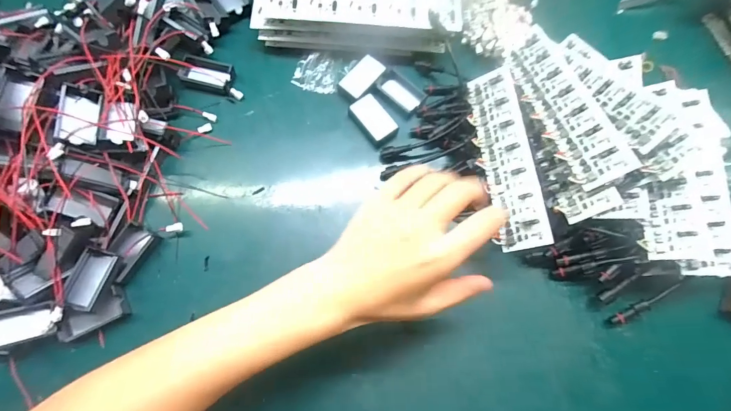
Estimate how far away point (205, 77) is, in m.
0.391
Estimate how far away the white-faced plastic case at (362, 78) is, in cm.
40.5
